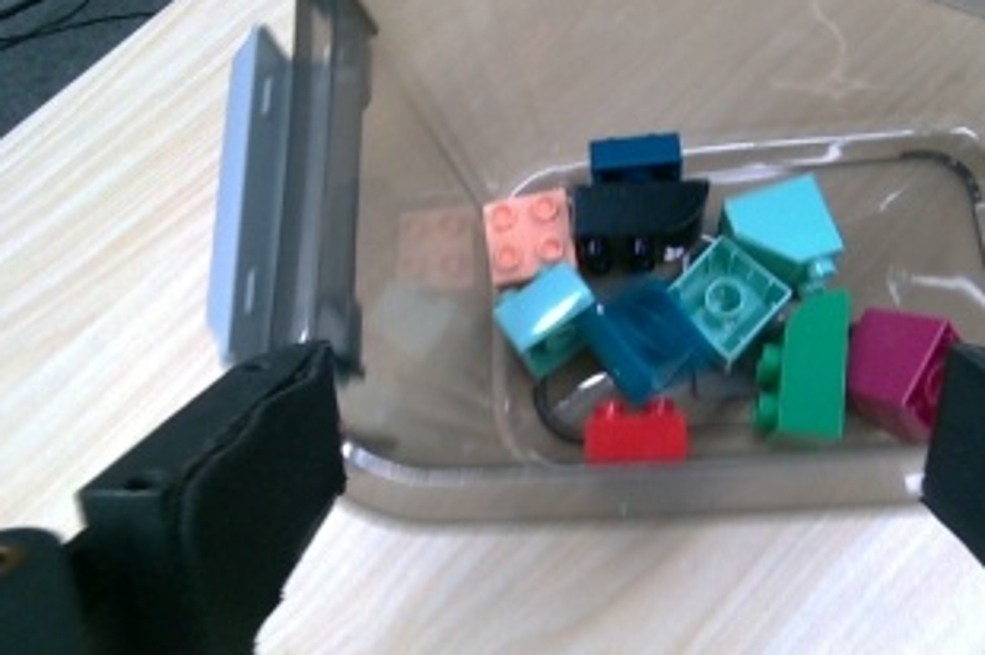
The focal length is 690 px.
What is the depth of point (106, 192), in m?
0.313
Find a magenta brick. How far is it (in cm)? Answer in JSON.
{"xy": [897, 370], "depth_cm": 21.6}
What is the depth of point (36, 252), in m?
0.309
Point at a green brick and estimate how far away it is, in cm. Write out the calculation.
Location: (802, 370)
Opposite edges: (798, 436), (806, 296)
Span in pixels = √((806 − 798)² + (436 − 296)²) = 140 px
Real span ≈ 4.6 cm
Distance from the camera = focal length × real span ÷ span in pixels = 690 × 4.6 ÷ 140 = 22.7 cm
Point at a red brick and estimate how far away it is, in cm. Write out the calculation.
Location: (637, 430)
Opposite edges: (583, 430), (687, 430)
Span in pixels = 687 − 583 = 104 px
Real span ≈ 3.3 cm
Distance from the camera = focal length × real span ÷ span in pixels = 690 × 3.3 ÷ 104 = 21.9 cm
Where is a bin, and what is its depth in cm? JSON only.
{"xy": [611, 68], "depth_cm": 29.8}
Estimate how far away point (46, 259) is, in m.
0.307
